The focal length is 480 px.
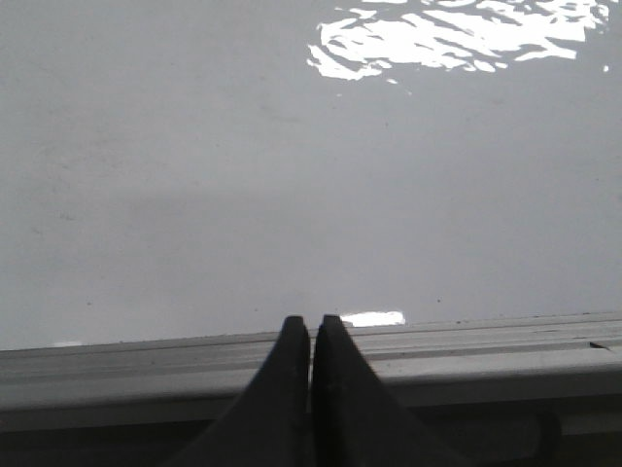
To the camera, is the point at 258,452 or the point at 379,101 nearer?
the point at 258,452

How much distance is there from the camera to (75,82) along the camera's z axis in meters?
0.192

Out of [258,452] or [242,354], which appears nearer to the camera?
[258,452]

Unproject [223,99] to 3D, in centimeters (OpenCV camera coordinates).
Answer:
(-3.6, -4.7, 19.6)

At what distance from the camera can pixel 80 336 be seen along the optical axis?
6.69 inches

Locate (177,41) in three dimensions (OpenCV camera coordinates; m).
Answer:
(-0.055, -0.071, 0.198)

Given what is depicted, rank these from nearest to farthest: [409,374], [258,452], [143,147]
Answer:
1. [258,452]
2. [409,374]
3. [143,147]

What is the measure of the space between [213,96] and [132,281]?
0.079 m

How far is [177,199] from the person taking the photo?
186 mm

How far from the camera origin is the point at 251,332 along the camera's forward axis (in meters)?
0.174

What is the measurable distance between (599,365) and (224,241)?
13.7 centimetres

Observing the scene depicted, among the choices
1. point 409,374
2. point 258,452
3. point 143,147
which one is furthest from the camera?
point 143,147

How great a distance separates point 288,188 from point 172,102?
58mm

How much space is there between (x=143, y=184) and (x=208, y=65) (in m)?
0.056

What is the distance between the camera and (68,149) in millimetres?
187

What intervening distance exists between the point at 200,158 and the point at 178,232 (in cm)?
3.1

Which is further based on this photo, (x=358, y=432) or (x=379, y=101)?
(x=379, y=101)

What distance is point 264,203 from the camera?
189 mm

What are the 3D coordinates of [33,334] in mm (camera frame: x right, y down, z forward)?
(-97, 42, 169)

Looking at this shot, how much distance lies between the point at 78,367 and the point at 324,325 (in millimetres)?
105

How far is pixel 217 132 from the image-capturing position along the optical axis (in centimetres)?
19.3

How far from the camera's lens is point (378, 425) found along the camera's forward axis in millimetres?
71

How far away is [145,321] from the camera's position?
0.170 meters
